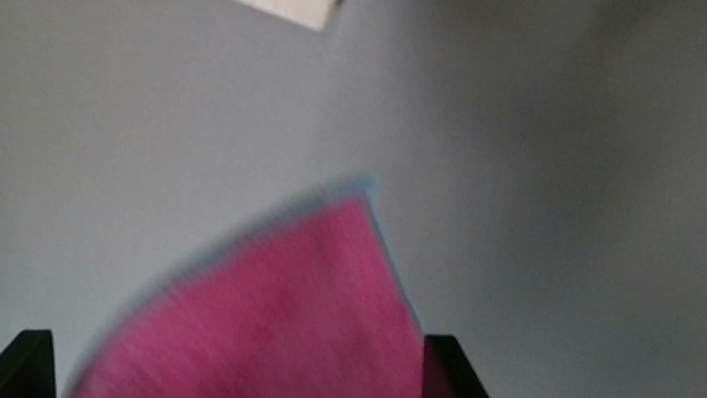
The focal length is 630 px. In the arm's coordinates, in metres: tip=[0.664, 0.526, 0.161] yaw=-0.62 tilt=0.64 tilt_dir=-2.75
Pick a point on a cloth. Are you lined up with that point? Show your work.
Cloth: at (266, 376)
Spot straight below the gripper: (244, 347)
Error right in the image ≈ 0.007 m
Error up in the image ≈ -0.006 m
Image right, in the arm's axes = (cos(yaw), sin(yaw)) = (cos(-0.62), sin(-0.62)) = (0.814, -0.581)
Image up, in the arm's axes = (-sin(yaw), cos(yaw)) = (0.581, 0.814)
Move = error right · image right + error up · image up = 0.007 · (0.814, -0.581) + (-0.006) · (0.581, 0.814) = (0.002, -0.009) m
Goal = tip + move = (0.664, 0.526) + (0.002, -0.009) = (0.666, 0.517) m
Distance to move = √(0.002² + (-0.009)²) = 0.009 m
Lined up (within 0.02 m)? 0.009 < 0.02, so yes
